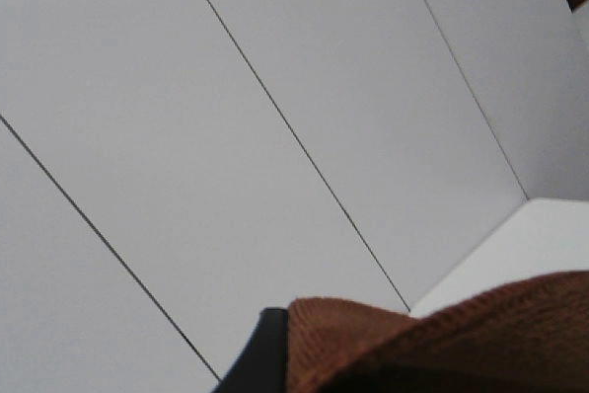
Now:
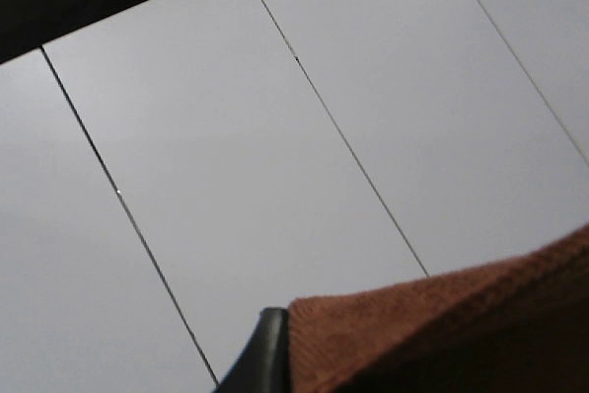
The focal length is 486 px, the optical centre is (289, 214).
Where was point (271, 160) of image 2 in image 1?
[136, 44]
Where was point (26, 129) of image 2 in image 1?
out of view
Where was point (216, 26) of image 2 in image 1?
out of view
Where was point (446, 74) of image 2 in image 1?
out of view
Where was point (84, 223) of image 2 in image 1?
out of view
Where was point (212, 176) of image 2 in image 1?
[77, 67]
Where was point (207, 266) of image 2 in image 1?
[90, 159]
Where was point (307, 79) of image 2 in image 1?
out of view
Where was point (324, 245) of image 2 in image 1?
[201, 126]
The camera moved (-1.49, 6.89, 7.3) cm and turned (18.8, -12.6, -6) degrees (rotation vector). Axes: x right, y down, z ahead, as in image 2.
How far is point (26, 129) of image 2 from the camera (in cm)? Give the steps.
Same point in image 1: out of view, so can't triangulate
Estimated depth ≈ 65.5 cm
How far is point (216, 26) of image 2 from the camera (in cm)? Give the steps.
Same point in image 1: out of view, so can't triangulate
Estimated depth ≈ 74.4 cm
